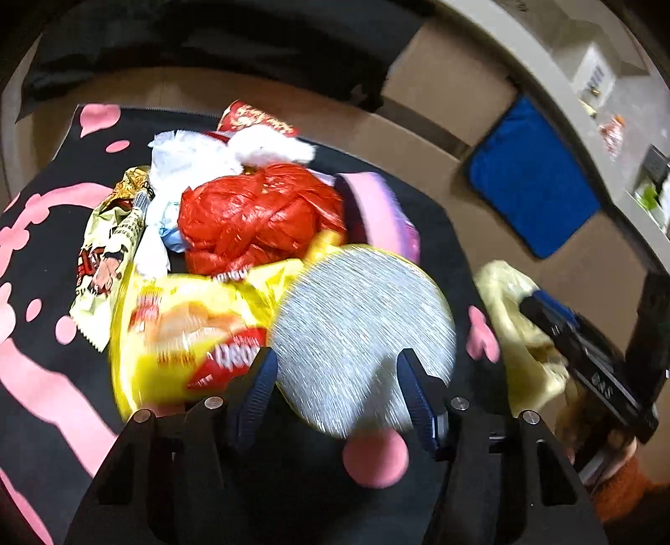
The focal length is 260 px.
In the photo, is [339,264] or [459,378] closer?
[339,264]

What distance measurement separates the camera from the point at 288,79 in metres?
0.22

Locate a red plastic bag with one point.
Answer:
(260,218)

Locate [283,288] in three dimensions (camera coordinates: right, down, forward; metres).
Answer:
(-0.028, 0.003, 0.135)

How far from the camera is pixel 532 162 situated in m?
0.29

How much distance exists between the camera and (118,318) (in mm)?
103

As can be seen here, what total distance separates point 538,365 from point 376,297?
0.860 ft

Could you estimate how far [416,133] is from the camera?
301 mm

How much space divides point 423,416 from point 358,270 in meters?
0.08

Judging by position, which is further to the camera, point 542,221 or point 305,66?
point 542,221

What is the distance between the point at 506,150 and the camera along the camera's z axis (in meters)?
0.29

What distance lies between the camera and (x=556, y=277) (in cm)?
46.0

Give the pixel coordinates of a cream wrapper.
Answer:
(109, 252)

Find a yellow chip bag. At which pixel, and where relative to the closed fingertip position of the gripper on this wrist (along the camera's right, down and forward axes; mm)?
[180,327], offset (-83, -11, -13)

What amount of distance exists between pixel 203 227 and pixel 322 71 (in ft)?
0.74

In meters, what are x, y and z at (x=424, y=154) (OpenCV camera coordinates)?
(0.125, -0.182, 0.316)

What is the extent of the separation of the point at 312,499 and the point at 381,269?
138mm

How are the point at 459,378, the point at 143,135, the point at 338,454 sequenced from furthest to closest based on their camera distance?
1. the point at 143,135
2. the point at 459,378
3. the point at 338,454

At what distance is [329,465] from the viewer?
0.403 ft

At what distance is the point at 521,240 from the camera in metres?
0.43
